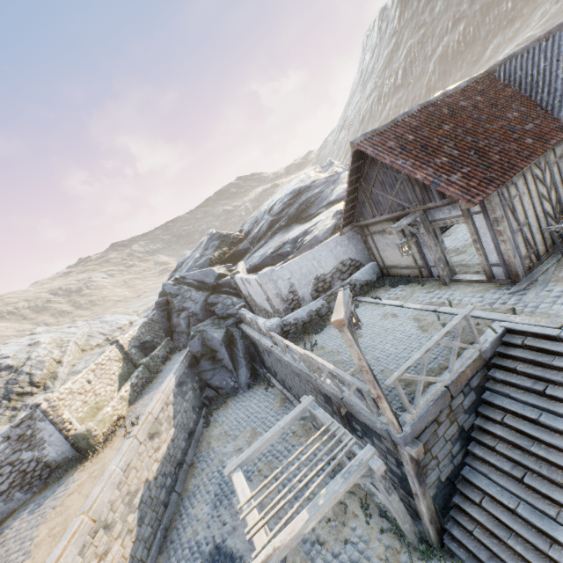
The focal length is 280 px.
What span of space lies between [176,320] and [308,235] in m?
11.5

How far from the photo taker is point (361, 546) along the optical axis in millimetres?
7410

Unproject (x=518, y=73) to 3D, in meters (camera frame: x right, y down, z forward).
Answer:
(8.93, -7.84, 10.60)

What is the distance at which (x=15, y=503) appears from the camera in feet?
38.3

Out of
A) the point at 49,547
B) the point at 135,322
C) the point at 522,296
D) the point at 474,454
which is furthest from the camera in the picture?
the point at 135,322

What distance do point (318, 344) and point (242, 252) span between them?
681 inches

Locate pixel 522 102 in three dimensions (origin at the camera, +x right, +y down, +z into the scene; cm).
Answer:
(860, -637, 1002)

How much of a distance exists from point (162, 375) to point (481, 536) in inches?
648

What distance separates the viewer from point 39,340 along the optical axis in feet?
72.9

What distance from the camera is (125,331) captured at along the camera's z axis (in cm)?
2427

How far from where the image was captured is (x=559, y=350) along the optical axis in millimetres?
6039

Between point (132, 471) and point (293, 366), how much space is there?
7555 mm

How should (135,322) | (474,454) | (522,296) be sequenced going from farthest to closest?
(135,322), (522,296), (474,454)

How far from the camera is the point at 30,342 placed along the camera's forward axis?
73.4 ft

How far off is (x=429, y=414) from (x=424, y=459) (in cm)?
107

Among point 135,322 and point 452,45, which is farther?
point 452,45

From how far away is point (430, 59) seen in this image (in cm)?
7719

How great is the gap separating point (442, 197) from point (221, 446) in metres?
14.3

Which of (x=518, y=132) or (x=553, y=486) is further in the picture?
(x=518, y=132)

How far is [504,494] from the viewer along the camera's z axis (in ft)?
19.7

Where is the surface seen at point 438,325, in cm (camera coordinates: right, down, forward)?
(473, 134, 848)

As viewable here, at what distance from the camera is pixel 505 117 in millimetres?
9555

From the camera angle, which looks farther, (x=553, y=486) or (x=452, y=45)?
(x=452, y=45)
